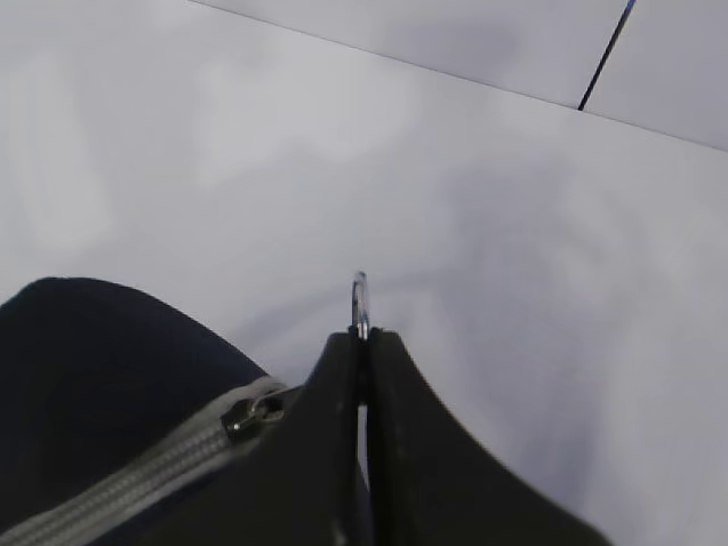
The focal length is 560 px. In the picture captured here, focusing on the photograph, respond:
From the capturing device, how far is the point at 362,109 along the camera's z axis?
401 mm

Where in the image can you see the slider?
(255, 410)

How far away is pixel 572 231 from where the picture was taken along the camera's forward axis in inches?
14.12

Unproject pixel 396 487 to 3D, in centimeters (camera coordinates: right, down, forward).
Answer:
(0.4, 2.6, 6.8)

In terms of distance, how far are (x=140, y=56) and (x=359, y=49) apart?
0.556 feet

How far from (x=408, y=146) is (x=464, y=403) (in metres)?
0.177

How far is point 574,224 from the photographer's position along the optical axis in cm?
36.0

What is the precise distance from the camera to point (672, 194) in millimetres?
364

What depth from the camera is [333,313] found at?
13.62 inches

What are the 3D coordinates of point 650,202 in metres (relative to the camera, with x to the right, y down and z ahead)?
(0.185, -0.046, 0.362)

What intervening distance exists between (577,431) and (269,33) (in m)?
0.353

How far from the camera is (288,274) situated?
35.7 centimetres

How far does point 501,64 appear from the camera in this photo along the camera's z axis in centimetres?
37.2

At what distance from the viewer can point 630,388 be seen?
0.323 metres

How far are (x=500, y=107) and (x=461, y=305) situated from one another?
0.494ft
